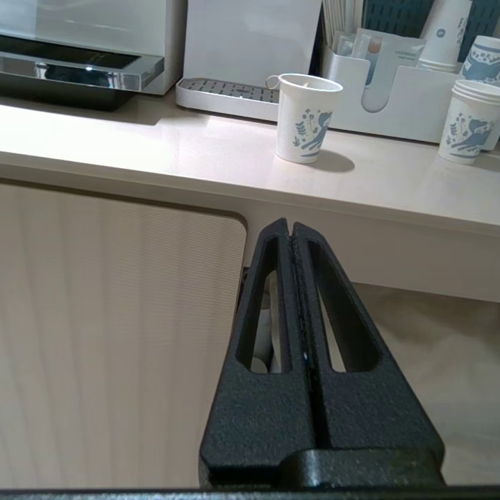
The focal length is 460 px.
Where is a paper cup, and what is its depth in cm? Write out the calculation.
Pixel: (489, 54)
Endpoints: (480, 80), (493, 38)
Span in the image = √((493 − 480)² + (80 − 38)²) = 44 px
Real span ≈ 5.9 cm
Depth = focal length × real span ÷ span in the image = 460 × 5.9 ÷ 44 = 61.7 cm
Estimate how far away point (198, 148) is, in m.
0.545
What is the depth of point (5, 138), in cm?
49.3
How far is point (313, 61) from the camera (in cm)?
71.7
